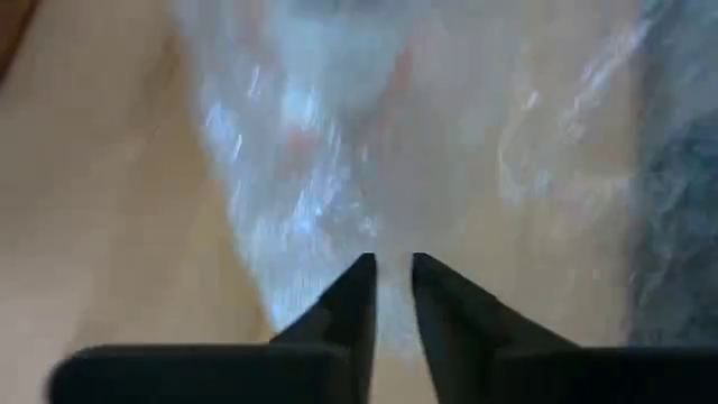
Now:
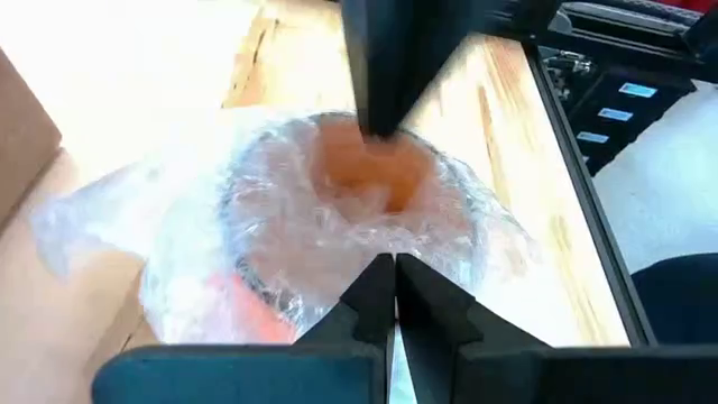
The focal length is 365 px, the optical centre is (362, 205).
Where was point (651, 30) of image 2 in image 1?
out of view
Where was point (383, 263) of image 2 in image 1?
on the gripper
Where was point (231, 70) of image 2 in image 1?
out of view
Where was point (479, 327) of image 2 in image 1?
on the gripper
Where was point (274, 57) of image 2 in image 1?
out of view
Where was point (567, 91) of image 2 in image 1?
out of view
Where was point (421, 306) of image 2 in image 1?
on the gripper
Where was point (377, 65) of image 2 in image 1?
moved
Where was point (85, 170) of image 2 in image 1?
out of view
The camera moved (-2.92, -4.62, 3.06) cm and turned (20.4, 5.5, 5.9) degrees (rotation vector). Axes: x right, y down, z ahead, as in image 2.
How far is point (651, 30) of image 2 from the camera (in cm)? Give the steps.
Match in image 1: out of view, so can't triangulate
Depth by eye ≈ 44.8 cm
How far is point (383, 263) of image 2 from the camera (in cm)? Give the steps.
Match in image 1: it moves with the camera, so can't triangulate
Depth by eye ≈ 9.7 cm
